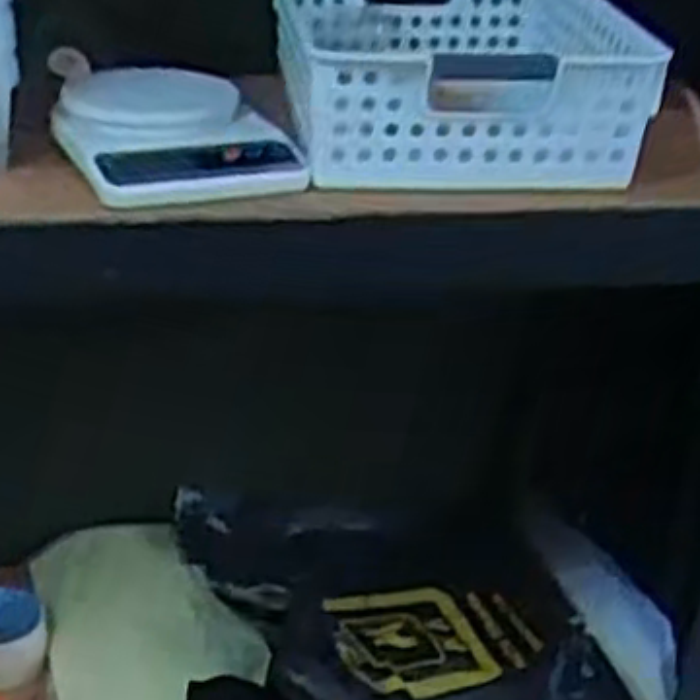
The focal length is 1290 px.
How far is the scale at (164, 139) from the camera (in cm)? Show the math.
Opposite edges: (52, 137), (293, 139)
Actual span ≈ 14.8 cm
Span in the image = sqrt((293 - 52)^2 + (139 - 137)^2) = 241 px
Depth = focal length * actual span / span in the image = 1290 * 14.8 / 241 = 79.2 cm
